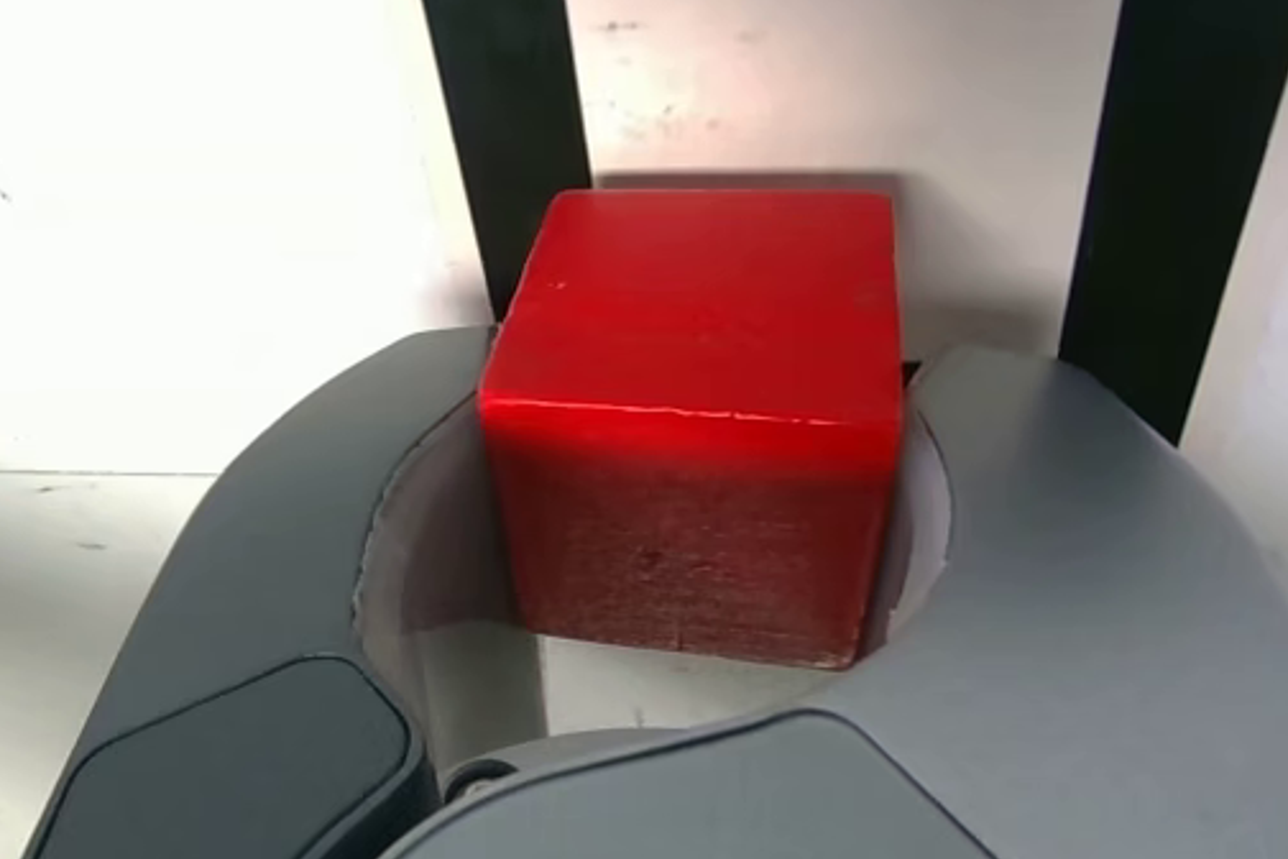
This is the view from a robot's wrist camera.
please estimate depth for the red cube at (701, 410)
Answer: 9.5 centimeters.
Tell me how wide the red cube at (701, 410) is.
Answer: 4.0 centimeters.
